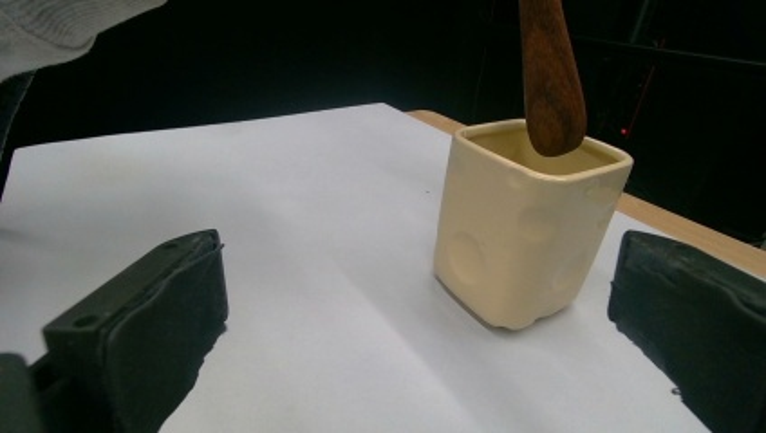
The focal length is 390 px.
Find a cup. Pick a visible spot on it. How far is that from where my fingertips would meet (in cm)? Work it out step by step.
Where the fingertips would meet: at (413, 239), depth ≈ 11.2 cm
Cup: at (528, 202), depth ≈ 19.4 cm
Ahead = object depth - fingertip depth = 19.4 - 11.2 = 8.2 cm
Right of the fingertips ≈ 6.4 cm
Down from the fingertips ≈ -1.3 cm
Distance = √(ahead² + right² + down²) = √(8.2² + 6.4² + (-1.3)²) = 10.5 cm
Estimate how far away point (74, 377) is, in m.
0.054
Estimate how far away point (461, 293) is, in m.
0.254
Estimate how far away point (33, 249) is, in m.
0.290
